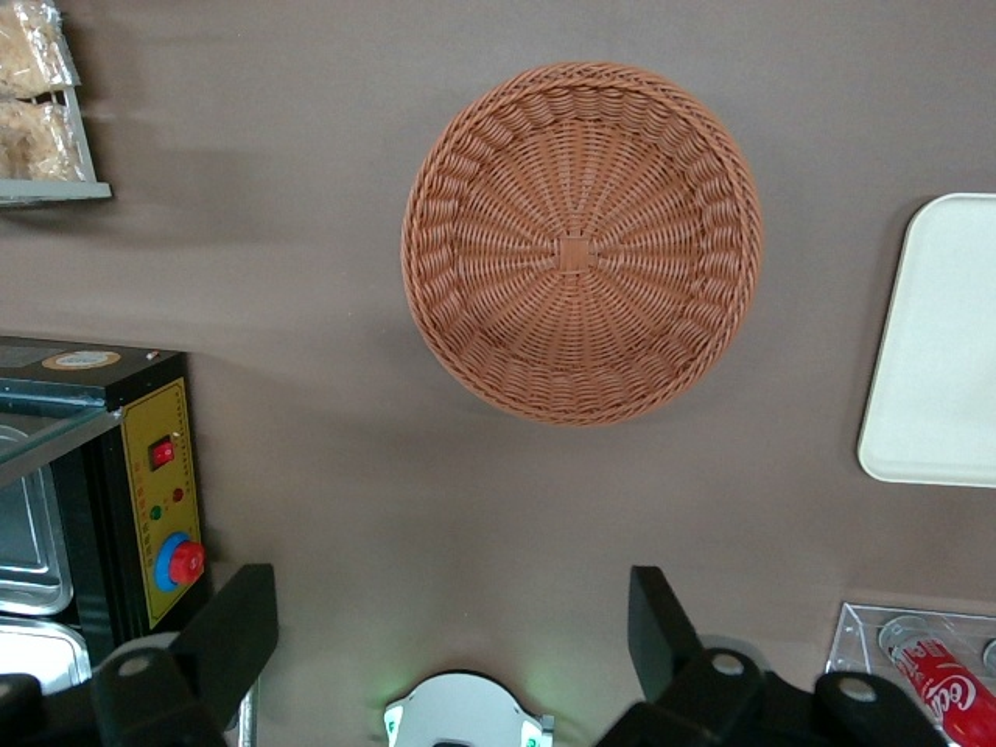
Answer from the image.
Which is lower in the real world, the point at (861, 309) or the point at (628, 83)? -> point at (861, 309)
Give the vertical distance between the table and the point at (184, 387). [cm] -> 1.6
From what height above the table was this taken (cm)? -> 55.8
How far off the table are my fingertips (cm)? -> 42.0
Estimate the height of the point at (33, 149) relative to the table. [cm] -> 4.1
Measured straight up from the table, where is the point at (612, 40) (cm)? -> 0.0
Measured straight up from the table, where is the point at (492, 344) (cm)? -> 1.6
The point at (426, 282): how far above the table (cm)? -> 4.4
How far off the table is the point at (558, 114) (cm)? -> 2.2
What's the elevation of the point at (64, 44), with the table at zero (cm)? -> 2.1
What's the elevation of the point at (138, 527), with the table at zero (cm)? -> 11.3
